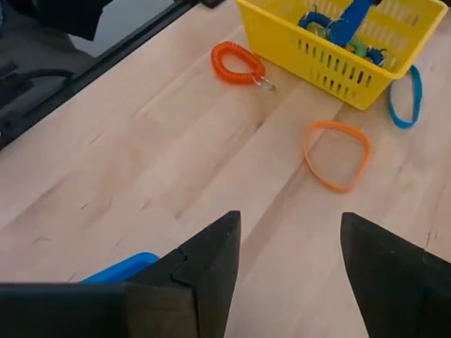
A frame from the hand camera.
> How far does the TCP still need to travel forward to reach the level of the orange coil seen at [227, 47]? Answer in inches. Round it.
9 in
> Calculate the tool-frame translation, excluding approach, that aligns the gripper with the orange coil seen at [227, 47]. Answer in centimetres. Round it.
5 cm left, then 6 cm up
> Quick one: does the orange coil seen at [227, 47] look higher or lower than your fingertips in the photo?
higher
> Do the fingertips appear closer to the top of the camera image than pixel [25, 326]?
yes
